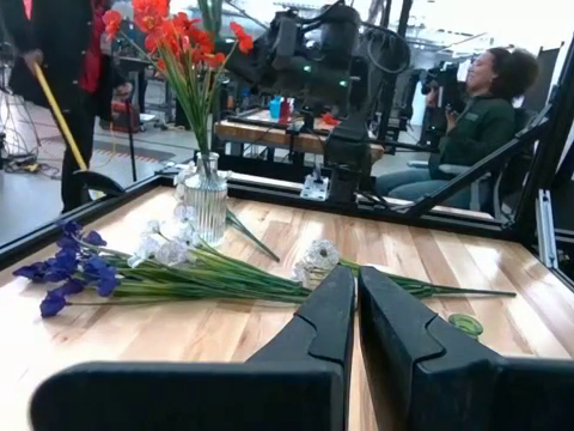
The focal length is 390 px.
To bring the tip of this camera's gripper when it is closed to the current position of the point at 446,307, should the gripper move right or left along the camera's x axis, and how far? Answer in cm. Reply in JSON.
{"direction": "right", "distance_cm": 18.0}

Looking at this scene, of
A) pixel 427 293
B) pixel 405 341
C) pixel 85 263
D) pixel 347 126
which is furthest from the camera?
pixel 347 126

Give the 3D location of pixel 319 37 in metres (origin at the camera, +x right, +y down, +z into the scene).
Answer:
(0.049, -0.259, 0.564)

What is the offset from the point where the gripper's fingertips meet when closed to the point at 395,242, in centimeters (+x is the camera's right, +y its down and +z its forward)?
(16.8, 2.7, 54.8)

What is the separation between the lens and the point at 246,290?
0.448m

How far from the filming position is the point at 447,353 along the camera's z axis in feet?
0.192

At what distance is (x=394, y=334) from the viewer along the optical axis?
0.220ft

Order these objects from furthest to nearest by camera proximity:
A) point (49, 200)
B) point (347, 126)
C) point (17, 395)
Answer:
point (49, 200)
point (347, 126)
point (17, 395)

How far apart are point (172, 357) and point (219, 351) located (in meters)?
0.040

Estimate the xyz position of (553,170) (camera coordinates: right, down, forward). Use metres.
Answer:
(0.501, -0.085, 0.682)

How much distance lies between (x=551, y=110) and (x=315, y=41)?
1.514 ft

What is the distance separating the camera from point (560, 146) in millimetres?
670

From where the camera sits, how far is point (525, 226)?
70.8 centimetres

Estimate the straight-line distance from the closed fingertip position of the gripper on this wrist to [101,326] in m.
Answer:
0.342

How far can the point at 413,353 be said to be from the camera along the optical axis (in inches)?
2.35

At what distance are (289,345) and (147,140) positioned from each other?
516.2 cm

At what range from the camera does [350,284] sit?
0.089 meters

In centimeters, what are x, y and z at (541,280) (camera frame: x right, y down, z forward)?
(39.6, 10.2, 56.5)

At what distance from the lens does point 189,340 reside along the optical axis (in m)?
0.369

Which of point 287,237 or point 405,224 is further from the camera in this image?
point 405,224

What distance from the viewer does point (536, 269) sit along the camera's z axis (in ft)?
1.959

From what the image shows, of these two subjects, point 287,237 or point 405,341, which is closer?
point 405,341

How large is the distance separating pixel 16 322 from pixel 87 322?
0.059 metres

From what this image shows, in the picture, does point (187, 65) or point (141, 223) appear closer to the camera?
point (187, 65)

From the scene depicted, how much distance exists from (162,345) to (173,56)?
0.317 meters

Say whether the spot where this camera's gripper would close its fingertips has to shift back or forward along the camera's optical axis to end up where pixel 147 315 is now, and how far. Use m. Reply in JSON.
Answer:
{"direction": "forward", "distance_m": 0.291}

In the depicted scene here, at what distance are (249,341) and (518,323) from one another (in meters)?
0.325
